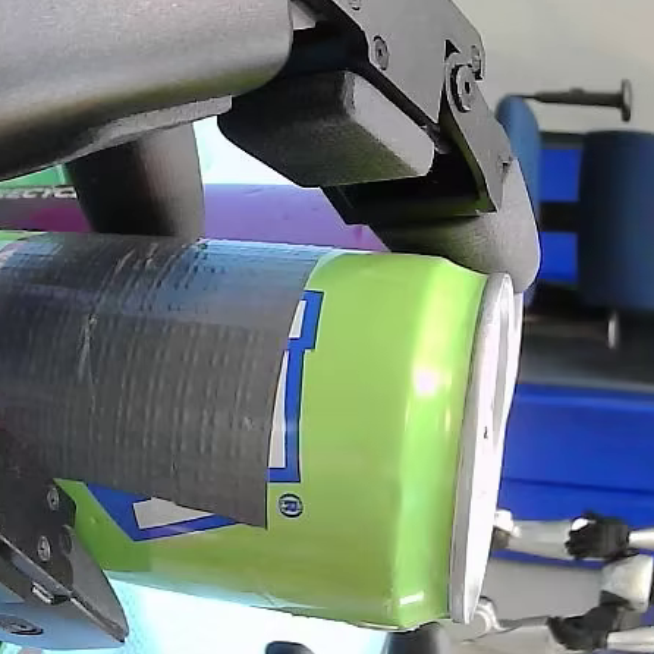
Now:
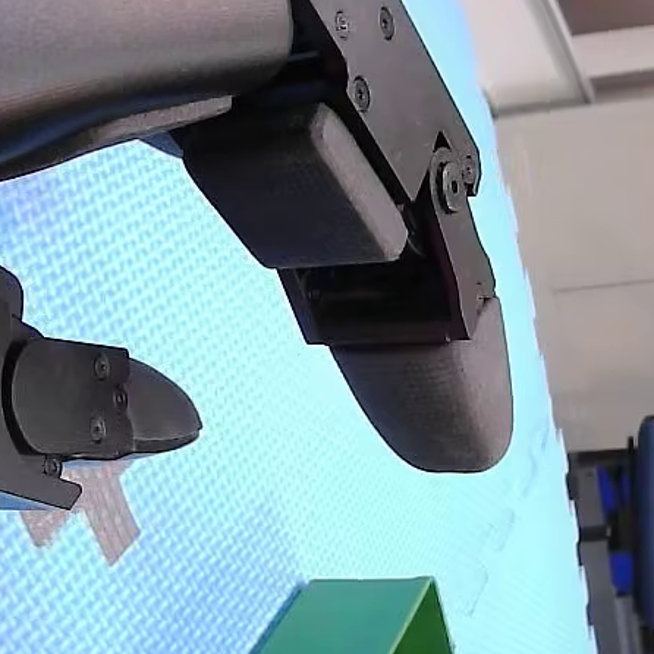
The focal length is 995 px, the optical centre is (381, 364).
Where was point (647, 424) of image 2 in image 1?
[509, 102]
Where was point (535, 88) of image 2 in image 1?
out of view
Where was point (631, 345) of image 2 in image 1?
[499, 27]
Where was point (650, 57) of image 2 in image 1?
out of view
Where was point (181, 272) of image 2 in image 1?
out of view
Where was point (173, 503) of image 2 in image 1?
out of view
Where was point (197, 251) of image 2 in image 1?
out of view
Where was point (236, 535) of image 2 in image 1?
out of view
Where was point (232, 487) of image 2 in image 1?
out of view
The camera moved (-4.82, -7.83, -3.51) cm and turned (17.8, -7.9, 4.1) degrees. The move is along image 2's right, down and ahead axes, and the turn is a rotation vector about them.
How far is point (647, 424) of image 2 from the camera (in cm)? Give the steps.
In image 1: (509, 102)
Lens distortion: too large to triangulate
Depth by eye ≈ 208.2 cm
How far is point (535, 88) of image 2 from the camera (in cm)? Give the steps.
In image 1: out of view, so can't triangulate
Depth by eye ≈ 237.0 cm
